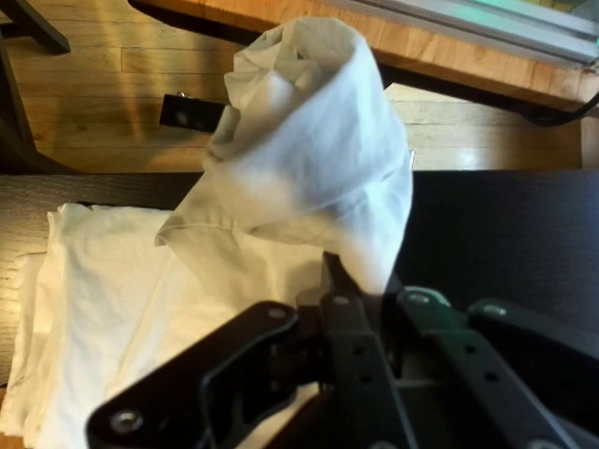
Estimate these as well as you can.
### The surface at 414,25 — depth, in millimetres?
About 503 mm.

### camera to the surface at 418,299 distance pls
Answer in millimetres.
About 131 mm.

### How far does the camera sit from the surface at 22,30, in millimetres?
About 997 mm.

### Compute the depth of the surface at 32,362 in camera coordinates. Answer in millimetres.
About 378 mm.

### Find the depth of the surface at 410,375. Answer in millimetres.
About 121 mm.

### From where this photo was taken, how far away is the surface at 14,332, in millimetres?
About 407 mm.

